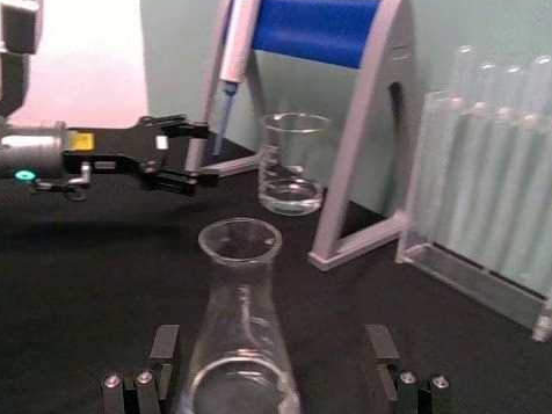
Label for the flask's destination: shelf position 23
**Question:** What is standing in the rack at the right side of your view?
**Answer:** Clear test tubes

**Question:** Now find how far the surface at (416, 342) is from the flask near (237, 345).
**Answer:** My estimate is 0.208 m.

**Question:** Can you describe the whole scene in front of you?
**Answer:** On a dark tabletop, a clear conical flask stands between your gripper fingers, with a glass beaker behind it. A grey and blue stand holds a pipette with a blue tip, and a clear rack of test tubes is on the right. Another robot arm with a black gripper reaches in from the left.

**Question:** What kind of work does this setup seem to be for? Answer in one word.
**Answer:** Labwork

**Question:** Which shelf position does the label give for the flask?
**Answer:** Position 23

